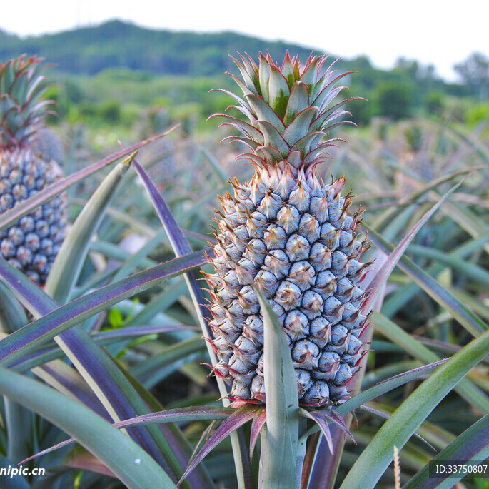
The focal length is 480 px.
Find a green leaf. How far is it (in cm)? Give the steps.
Location: (82, 235)
Opposite edges: (51, 298), (136, 150)
Size in the image = √((136 − 51)² + (298 − 150)²) = 171 px
Physical size ≈ 19.5 cm
Distance = focal length × physical size ÷ size in the image = 480 × 19.5 ÷ 171 = 54.7 cm
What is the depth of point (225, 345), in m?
0.39
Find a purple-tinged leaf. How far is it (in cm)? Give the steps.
Location: (156, 420)
Opposite edges: (18, 462), (233, 410)
Size in the image = √((233 − 18)² + (462 − 410)²) = 221 px
Physical size ≈ 16.5 cm
Distance = focal length × physical size ÷ size in the image = 480 × 16.5 ÷ 221 = 35.8 cm
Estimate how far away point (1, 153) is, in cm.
67.1
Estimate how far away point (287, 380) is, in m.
0.34
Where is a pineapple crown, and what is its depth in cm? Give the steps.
Location: (285, 109)
Opposite edges: (209, 118), (358, 97)
Size in the image = √((358 − 209)² + (118 − 97)²) = 150 px
Physical size ≈ 12.0 cm
Distance = focal length × physical size ÷ size in the image = 480 × 12.0 ÷ 150 = 38.4 cm
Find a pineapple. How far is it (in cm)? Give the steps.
Location: (288, 238)
Opposite edges: (285, 56), (303, 404)
Size in the image = √((303 − 285)² + (404 − 56)²) = 348 px
Physical size ≈ 27.7 cm
Distance = focal length × physical size ÷ size in the image = 480 × 27.7 ÷ 348 = 38.2 cm
